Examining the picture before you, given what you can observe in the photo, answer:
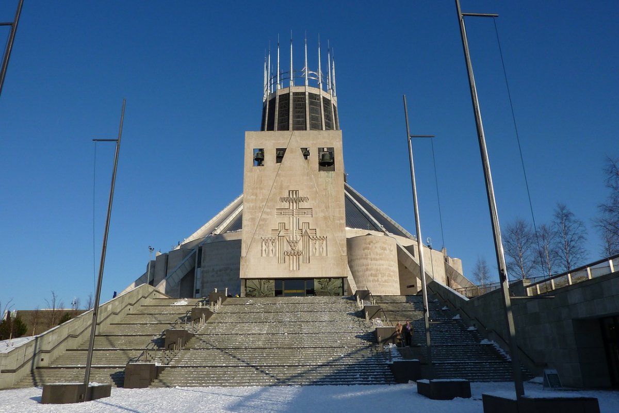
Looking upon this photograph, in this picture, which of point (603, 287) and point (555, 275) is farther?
point (555, 275)

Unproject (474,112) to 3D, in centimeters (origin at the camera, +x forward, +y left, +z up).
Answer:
(1045, -377, 214)

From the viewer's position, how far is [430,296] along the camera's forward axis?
25562 millimetres

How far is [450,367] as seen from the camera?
1543 centimetres

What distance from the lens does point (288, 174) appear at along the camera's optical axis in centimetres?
2969

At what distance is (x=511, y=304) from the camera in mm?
16859

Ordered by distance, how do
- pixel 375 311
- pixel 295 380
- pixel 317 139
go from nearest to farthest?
pixel 295 380
pixel 375 311
pixel 317 139

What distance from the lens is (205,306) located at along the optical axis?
23.5m

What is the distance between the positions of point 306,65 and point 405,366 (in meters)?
51.3

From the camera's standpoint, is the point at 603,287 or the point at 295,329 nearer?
the point at 603,287

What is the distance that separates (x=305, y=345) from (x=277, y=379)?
3.15 meters

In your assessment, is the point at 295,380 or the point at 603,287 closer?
the point at 603,287

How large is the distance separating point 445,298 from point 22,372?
18.9 metres

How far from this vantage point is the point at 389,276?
35.3m

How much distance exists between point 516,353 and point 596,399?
4.44 ft

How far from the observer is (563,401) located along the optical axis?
7121mm

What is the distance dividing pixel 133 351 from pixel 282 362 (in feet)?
19.6

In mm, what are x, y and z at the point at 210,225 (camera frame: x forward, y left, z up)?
(49375, 10654, -2058)

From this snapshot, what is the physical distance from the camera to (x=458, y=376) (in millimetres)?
14844

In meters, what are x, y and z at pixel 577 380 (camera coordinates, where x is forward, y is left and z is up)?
(13.05, -7.66, -4.97)

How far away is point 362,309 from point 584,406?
15.0 meters

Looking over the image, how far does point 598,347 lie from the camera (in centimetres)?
1314

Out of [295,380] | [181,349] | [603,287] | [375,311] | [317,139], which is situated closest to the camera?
[603,287]
